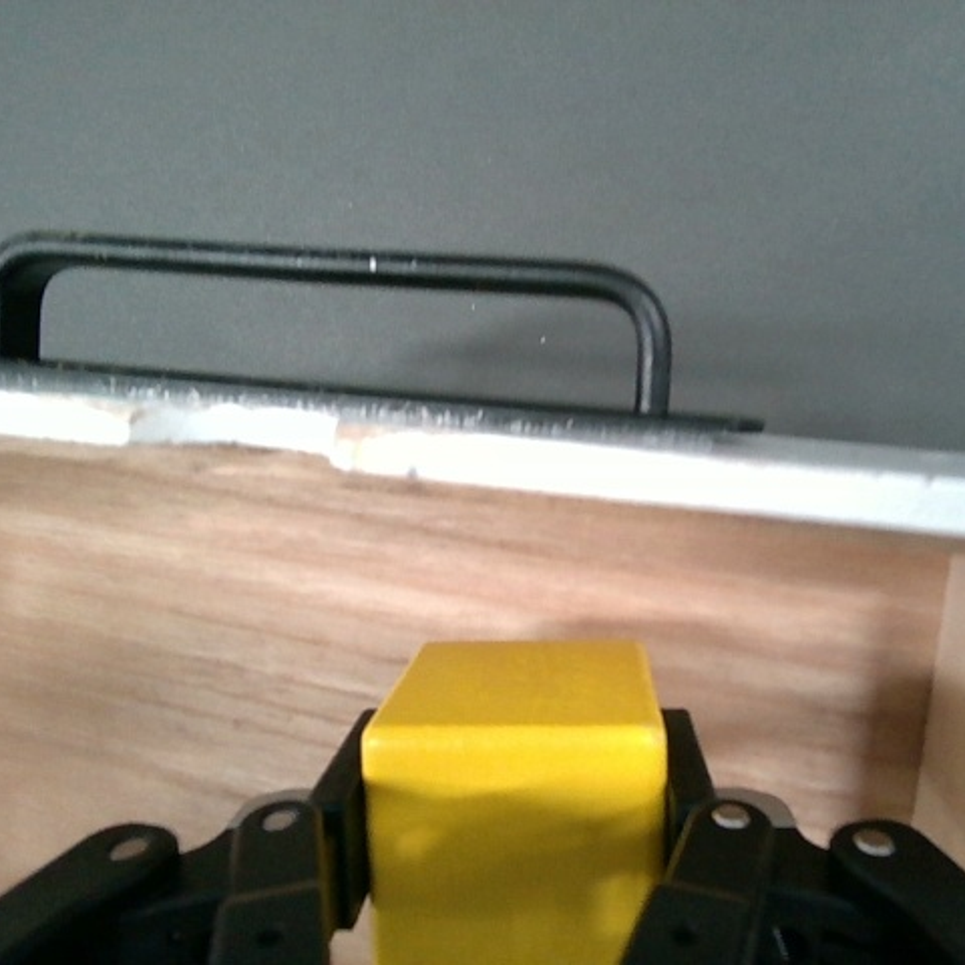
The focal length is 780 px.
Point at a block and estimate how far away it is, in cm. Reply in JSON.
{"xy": [511, 754], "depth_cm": 12.2}
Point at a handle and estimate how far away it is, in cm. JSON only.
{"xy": [17, 276], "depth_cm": 18.0}
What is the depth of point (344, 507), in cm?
22.2
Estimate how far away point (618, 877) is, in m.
0.124
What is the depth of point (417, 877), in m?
0.124
